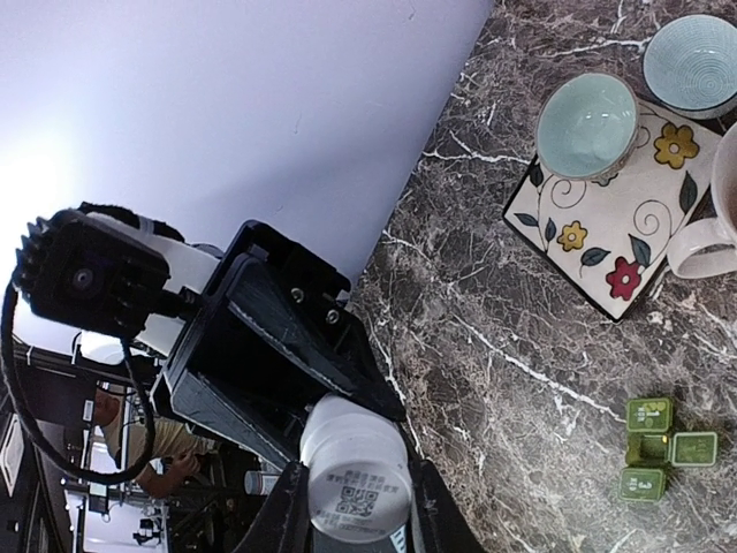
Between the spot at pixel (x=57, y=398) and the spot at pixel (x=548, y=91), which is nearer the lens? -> the spot at pixel (x=548, y=91)
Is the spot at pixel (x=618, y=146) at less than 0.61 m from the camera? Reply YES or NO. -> YES
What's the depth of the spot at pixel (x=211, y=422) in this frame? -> around 0.131 m
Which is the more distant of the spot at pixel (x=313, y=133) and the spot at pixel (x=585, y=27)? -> the spot at pixel (x=313, y=133)
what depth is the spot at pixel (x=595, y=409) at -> around 0.316 m
